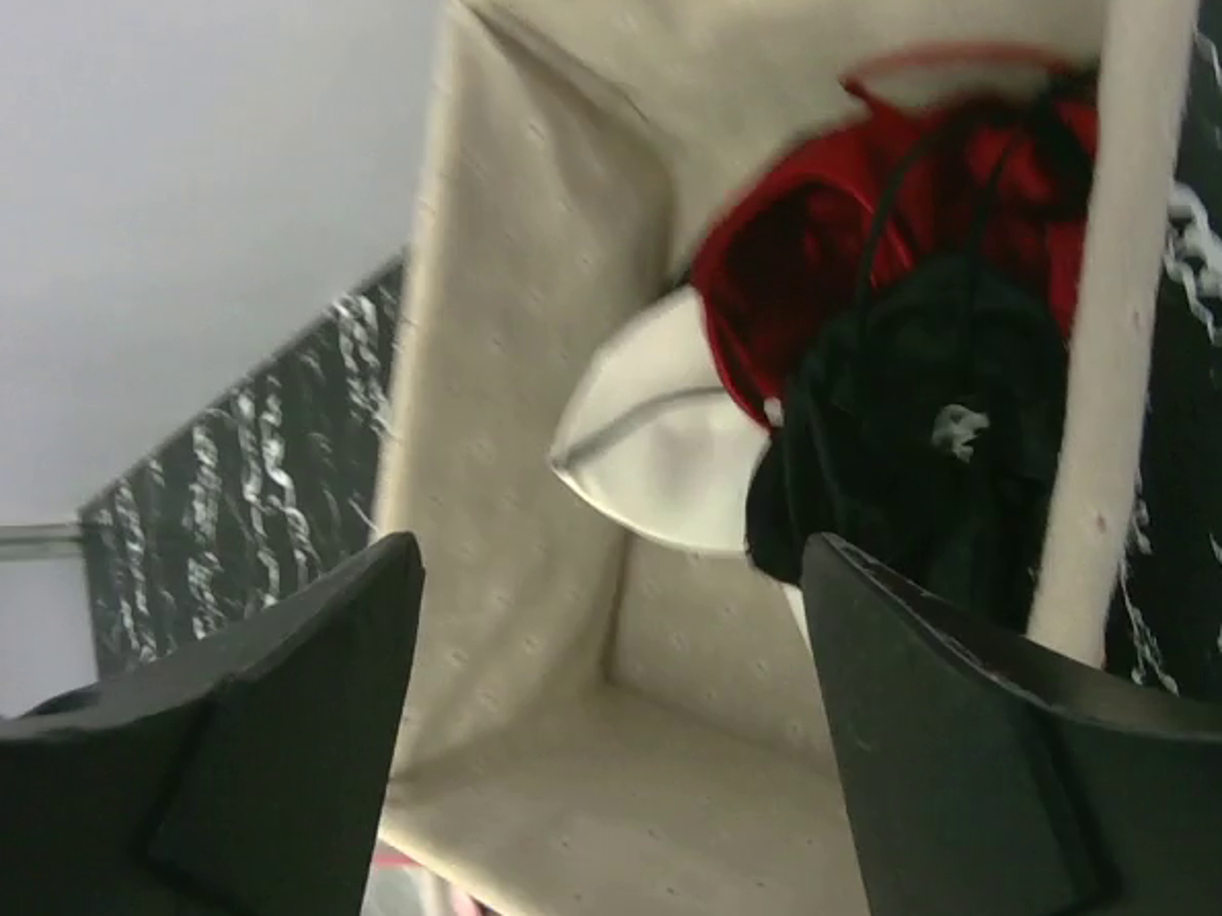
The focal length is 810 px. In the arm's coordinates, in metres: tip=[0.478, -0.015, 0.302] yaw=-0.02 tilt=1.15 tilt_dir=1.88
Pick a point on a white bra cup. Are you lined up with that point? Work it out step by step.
White bra cup: pixel (660, 446)
Where the gripper would land, going straight down: (960, 566)
Error right in the picture: about -0.096 m
Error up in the picture: about 0.052 m
Picture right, in the arm's axes = (cos(yaw), sin(yaw)) = (cos(-0.02), sin(-0.02)) = (1.000, -0.020)
Picture up, in the arm's axes = (-sin(yaw), cos(yaw)) = (0.020, 1.000)
Move = error right * picture right + error up * picture up = -0.096 * (1.000, -0.020) + 0.052 * (0.020, 1.000) = (-0.095, 0.054) m
Target = tip + move = (0.478, -0.015) + (-0.095, 0.054) = (0.383, 0.039) m
Distance to move = sqrt((-0.095)^2 + 0.054^2) = 0.109 m
Lined up (within 0.02 m)? 0.109 >= 0.02, so no
